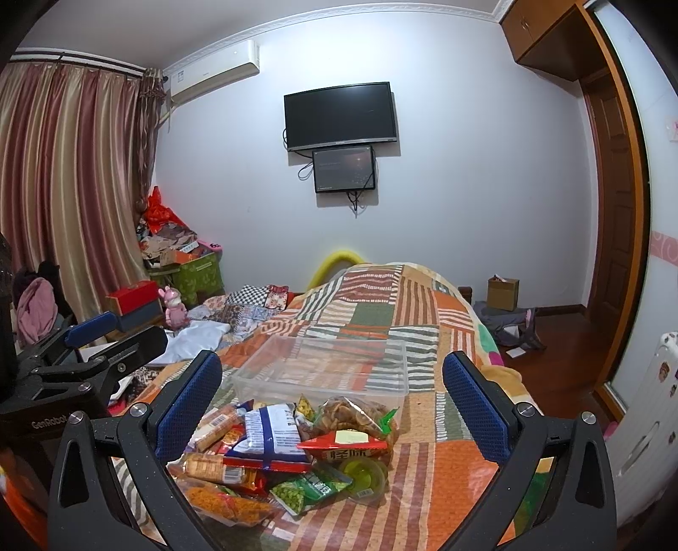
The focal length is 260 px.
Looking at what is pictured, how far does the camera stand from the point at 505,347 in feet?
4.409

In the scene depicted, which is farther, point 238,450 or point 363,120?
point 363,120

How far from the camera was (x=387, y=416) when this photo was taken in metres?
0.292

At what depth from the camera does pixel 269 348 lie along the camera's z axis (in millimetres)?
480

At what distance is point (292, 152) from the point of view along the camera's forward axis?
1.648 meters

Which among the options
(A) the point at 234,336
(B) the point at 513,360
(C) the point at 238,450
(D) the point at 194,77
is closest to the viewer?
(C) the point at 238,450

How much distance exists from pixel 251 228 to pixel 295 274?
0.478 m

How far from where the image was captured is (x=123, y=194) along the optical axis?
1.437 m

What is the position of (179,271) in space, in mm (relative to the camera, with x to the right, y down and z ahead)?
(-1020, -70, 1549)

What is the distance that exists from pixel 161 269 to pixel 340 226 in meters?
1.292

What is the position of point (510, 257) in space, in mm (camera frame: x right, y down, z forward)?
(1291, -176, 1568)

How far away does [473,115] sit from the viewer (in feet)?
4.336

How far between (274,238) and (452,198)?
127.7 cm

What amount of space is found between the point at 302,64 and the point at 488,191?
5.243 ft

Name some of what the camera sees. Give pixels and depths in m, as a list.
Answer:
- red triangular packet (343, 449): 0.233 m
- black wall-mounted television (341, 115): 1.447 m

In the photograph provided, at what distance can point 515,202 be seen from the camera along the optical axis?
1.444 m

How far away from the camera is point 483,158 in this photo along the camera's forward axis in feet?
4.610

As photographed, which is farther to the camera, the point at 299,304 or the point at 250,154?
the point at 250,154
